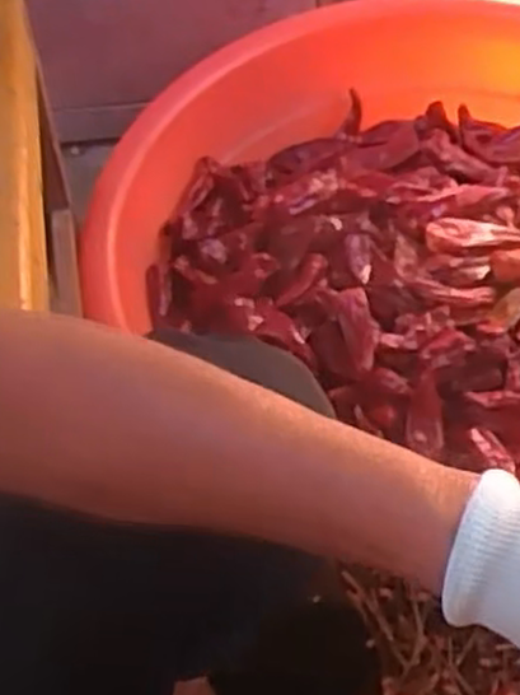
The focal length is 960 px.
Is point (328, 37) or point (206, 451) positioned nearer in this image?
point (206, 451)

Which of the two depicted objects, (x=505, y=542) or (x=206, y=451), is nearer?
(x=505, y=542)

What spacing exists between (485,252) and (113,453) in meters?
0.515

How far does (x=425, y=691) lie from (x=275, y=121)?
0.568 m

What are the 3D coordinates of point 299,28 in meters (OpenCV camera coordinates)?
(0.040, -0.320, 0.958)

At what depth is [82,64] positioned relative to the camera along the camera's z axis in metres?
1.075

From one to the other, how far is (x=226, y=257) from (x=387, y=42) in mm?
289

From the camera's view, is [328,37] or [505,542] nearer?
[505,542]

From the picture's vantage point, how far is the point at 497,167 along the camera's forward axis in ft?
2.984

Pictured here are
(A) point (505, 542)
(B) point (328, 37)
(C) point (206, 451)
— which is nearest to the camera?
(A) point (505, 542)

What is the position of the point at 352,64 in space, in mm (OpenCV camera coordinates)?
(96, -291, 983)

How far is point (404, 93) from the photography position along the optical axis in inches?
39.31

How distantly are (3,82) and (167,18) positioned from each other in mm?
439

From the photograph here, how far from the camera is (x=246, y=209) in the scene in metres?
0.930

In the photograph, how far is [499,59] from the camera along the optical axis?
964mm

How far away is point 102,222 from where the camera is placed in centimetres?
87.3

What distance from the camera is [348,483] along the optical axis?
0.318m

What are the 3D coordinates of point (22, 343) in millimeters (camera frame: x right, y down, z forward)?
(-90, -2, 367)

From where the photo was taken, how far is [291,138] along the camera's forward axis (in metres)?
1.011

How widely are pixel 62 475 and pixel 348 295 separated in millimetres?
424

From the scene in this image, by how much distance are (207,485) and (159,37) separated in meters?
0.812

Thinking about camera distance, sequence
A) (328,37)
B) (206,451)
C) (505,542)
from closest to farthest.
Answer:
(505,542), (206,451), (328,37)

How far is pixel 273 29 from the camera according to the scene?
949 millimetres
